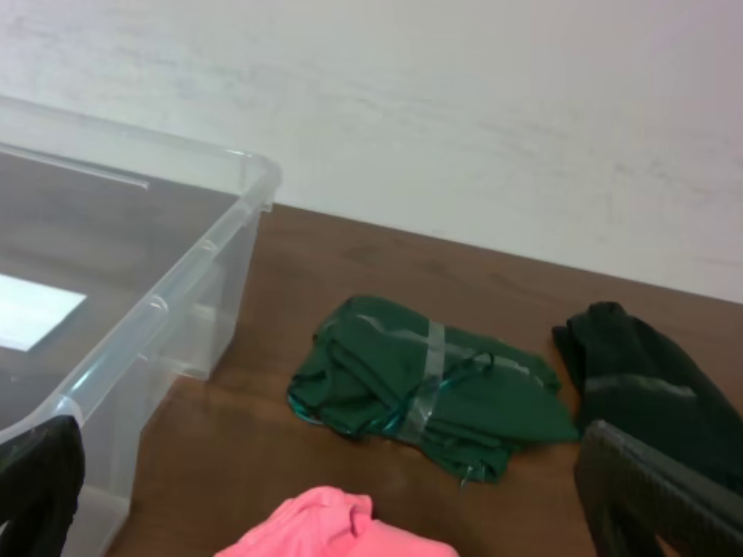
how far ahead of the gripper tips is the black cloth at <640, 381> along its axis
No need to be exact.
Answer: Approximately 24 cm.
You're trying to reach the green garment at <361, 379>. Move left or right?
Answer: Right.
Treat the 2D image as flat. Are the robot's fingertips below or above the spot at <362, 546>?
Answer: Above.
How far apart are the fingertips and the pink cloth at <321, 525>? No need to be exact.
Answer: Approximately 16 cm.
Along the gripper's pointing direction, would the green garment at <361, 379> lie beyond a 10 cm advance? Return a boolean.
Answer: True
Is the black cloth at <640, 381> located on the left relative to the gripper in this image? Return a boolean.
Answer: False
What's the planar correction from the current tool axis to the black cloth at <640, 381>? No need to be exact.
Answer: Right by 23 cm and down by 16 cm.
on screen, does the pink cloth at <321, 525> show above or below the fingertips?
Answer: Below.
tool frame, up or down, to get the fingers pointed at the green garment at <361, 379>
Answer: Down.
